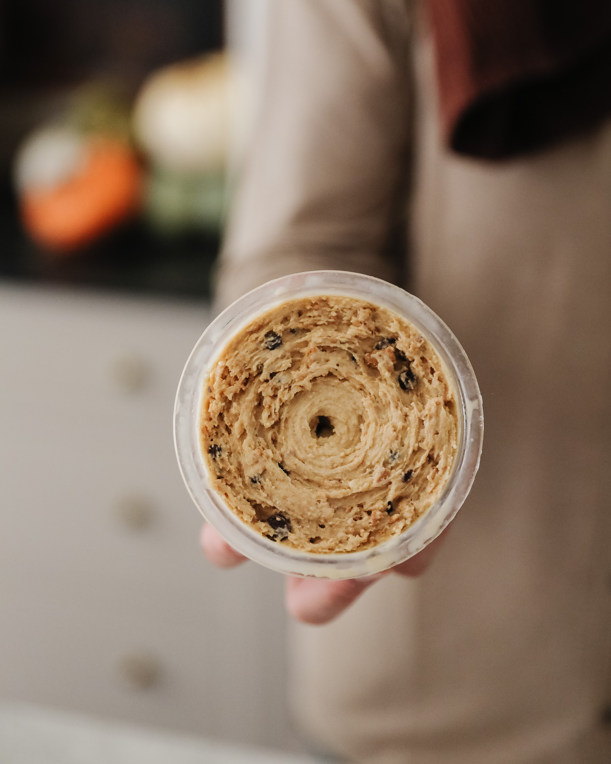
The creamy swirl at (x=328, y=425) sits 30.6 cm from the camera.
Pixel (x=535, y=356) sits 39.6 cm from the camera.
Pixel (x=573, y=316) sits 39.0 cm from the camera.
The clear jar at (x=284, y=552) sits 31.8 cm from the camera.
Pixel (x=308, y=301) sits 31.2 cm from the camera.
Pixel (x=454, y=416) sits 31.6 cm from the camera.
